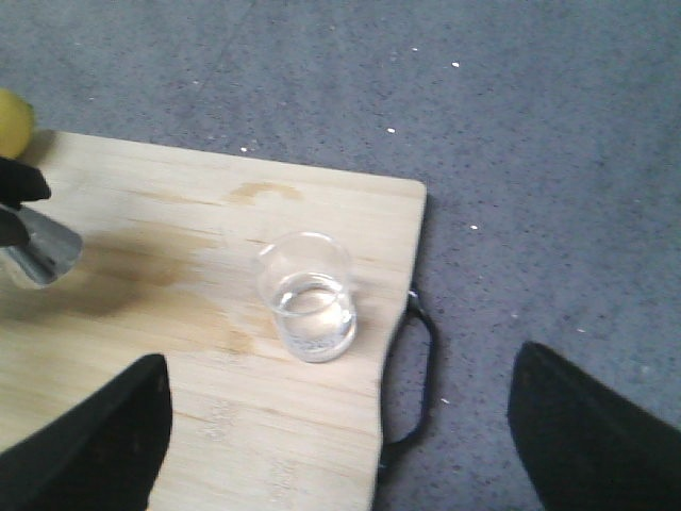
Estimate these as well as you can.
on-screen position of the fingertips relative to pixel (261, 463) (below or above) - above
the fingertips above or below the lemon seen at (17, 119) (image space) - below
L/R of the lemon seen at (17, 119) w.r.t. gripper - left
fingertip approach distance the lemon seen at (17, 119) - 0.29 m
